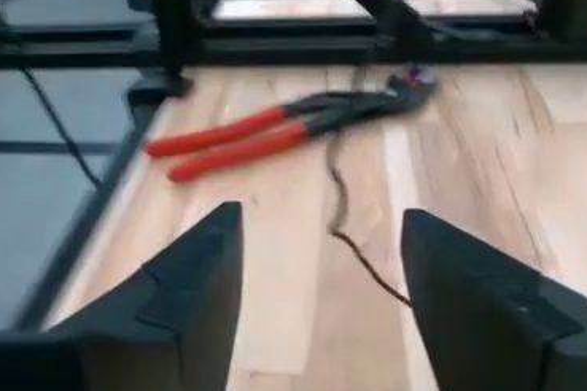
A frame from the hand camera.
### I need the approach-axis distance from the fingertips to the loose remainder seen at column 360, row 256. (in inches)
~6 in

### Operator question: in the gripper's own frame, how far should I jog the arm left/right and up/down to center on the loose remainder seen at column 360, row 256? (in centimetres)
right: 4 cm and down: 11 cm

